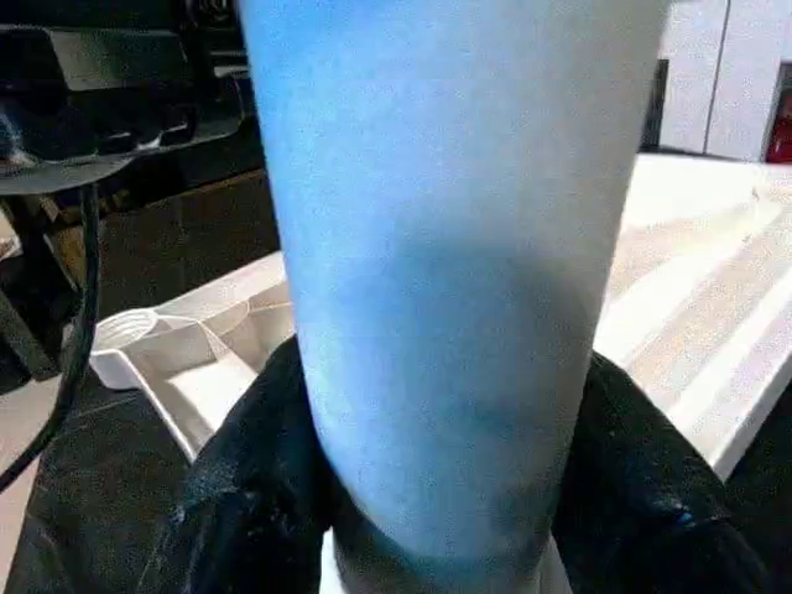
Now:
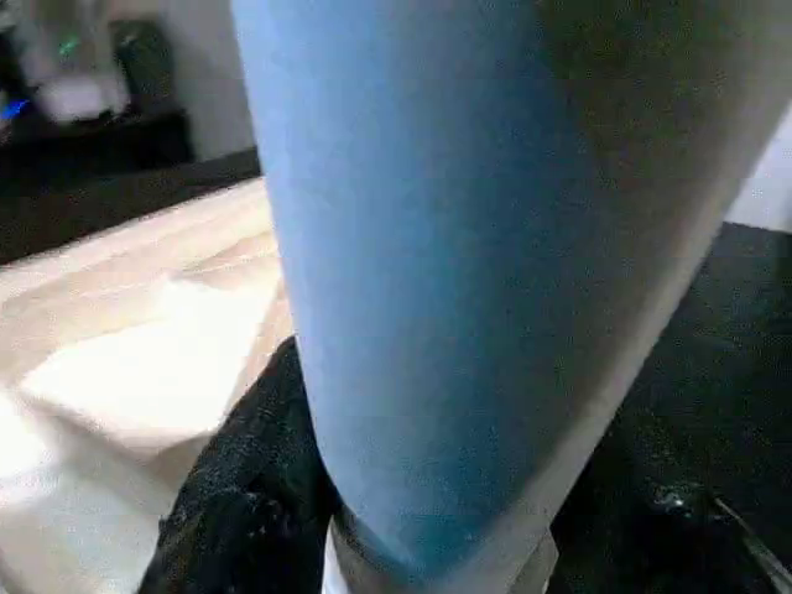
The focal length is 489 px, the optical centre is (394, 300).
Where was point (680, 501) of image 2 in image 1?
on the gripper
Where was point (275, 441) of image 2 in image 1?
on the gripper
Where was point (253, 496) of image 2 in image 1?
on the gripper
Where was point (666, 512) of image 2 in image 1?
on the gripper
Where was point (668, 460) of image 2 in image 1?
on the gripper
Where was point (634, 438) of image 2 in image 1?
on the gripper
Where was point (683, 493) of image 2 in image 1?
on the gripper
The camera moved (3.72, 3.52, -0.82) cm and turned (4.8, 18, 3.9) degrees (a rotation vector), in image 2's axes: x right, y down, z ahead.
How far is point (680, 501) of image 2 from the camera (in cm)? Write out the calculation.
In image 1: it moves with the camera, so can't triangulate
Estimated depth ≈ 6.4 cm
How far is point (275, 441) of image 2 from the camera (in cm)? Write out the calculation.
In image 1: it moves with the camera, so can't triangulate
Estimated depth ≈ 7.1 cm
